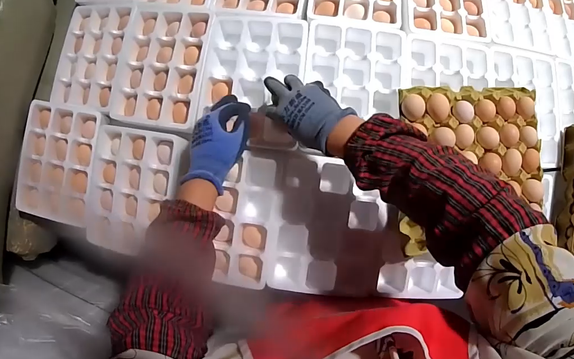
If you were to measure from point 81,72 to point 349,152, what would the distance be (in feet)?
1.980

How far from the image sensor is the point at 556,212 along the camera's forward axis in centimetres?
55.1

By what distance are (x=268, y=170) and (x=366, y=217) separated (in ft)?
0.705

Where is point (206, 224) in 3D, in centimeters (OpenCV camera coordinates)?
(-10.3, 6.0, 43.4)

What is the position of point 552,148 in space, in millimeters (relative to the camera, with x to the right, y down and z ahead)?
(550, -37, 559)

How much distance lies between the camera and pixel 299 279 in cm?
60.9

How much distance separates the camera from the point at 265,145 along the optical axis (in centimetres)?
59.2

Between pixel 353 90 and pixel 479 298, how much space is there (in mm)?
431

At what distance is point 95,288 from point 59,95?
575 mm

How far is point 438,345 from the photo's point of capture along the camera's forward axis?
0.253 metres

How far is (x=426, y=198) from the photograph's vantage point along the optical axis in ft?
1.156

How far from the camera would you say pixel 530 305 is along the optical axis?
21.4 centimetres

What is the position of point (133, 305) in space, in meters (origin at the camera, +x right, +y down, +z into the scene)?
(-0.178, 0.156, 0.361)

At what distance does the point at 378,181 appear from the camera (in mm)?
405

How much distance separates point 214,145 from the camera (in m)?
0.478

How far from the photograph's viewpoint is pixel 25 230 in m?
0.620
